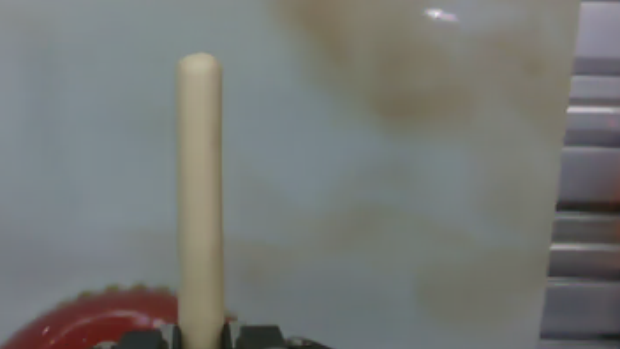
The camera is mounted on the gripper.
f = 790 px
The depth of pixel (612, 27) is 445 millimetres.
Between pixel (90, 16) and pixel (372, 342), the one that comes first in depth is pixel (90, 16).
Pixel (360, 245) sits 449 millimetres from the camera.
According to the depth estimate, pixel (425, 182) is 446 millimetres from the camera.
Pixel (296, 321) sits 454 millimetres from the camera.
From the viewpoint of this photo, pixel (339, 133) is 429 millimetres away.
